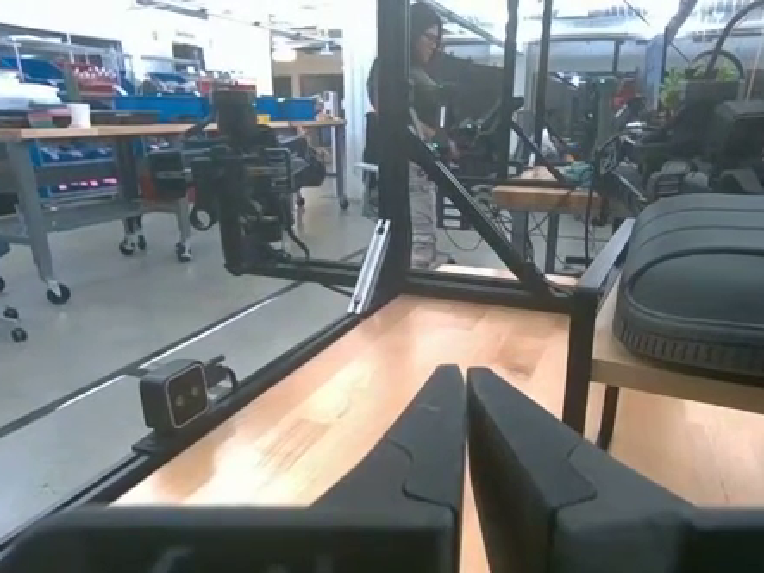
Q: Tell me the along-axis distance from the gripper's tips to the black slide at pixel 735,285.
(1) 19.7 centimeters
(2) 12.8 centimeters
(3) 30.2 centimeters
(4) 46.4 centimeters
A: 2
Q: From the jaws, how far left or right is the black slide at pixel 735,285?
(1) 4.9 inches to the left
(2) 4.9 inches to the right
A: 2
